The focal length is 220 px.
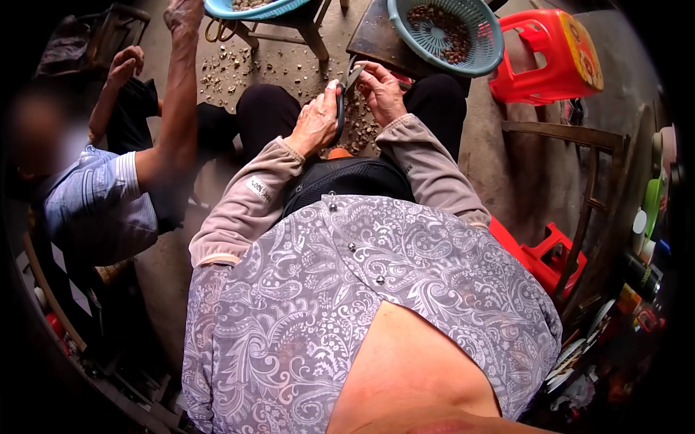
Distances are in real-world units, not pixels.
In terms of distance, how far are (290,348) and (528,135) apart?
1.248 m

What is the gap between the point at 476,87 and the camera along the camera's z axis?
0.713 meters

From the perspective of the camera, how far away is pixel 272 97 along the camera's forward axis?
356 mm

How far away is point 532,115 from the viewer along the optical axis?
0.708m

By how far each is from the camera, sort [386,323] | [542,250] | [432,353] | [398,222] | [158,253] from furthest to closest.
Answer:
1. [158,253]
2. [542,250]
3. [398,222]
4. [386,323]
5. [432,353]

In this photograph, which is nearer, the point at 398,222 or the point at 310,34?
the point at 398,222

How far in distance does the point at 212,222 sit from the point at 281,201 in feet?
0.430

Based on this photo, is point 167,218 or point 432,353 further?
point 167,218

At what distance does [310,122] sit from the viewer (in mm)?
361

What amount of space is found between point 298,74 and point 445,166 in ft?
2.241

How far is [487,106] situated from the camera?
747 mm

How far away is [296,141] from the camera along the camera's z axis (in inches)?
13.87

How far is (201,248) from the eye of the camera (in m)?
0.265

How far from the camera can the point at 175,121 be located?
264 millimetres

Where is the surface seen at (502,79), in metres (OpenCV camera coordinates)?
(0.638, -0.541, 0.610)

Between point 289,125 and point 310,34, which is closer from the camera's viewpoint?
point 289,125

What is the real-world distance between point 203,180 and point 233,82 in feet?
1.443

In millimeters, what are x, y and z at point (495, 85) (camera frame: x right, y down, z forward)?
(643, -543, 668)

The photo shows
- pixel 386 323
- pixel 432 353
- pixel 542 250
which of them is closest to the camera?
pixel 432 353

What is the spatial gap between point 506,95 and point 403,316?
3.178 feet

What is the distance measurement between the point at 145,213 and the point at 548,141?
5.792 feet

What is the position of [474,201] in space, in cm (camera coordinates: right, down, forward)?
(21.5, -1.9, 32.3)

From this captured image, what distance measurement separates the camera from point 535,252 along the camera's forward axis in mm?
857
